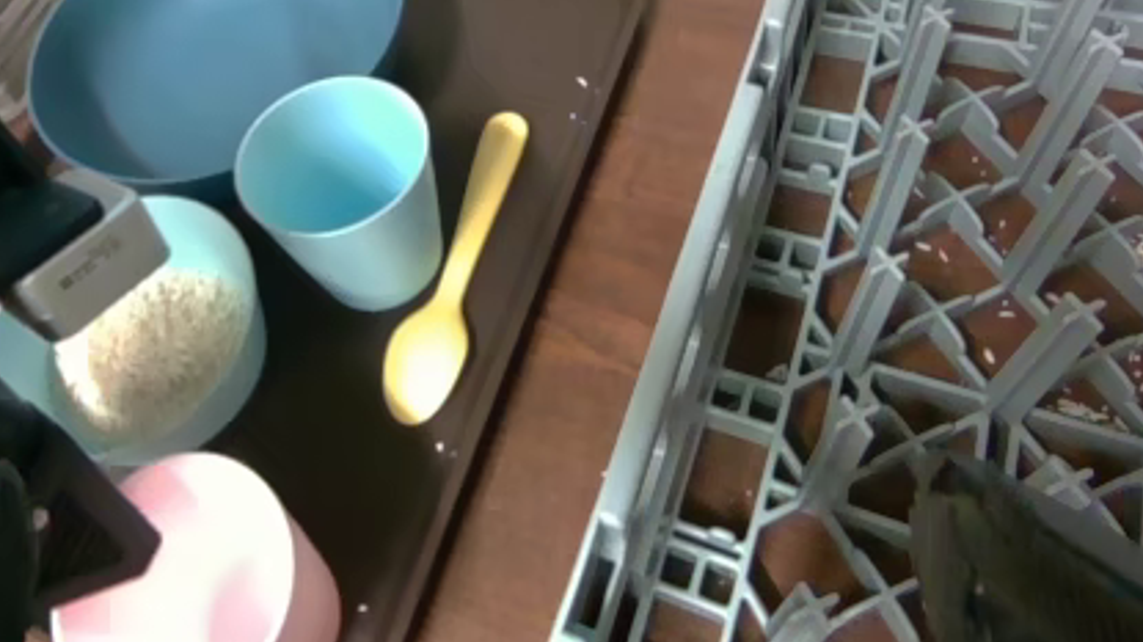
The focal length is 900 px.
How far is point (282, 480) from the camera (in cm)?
36.4
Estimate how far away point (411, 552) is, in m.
0.338
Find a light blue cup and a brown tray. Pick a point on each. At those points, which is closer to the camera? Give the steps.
Light blue cup: at (337, 188), depth ≈ 39.2 cm
Brown tray: at (527, 1), depth ≈ 49.1 cm
Comparison: 39.2 < 49.1
Closer: light blue cup
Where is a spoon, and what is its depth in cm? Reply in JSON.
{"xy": [428, 345], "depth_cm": 37.8}
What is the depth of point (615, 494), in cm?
24.3
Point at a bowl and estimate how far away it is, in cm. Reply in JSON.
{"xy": [238, 6], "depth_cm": 52.4}
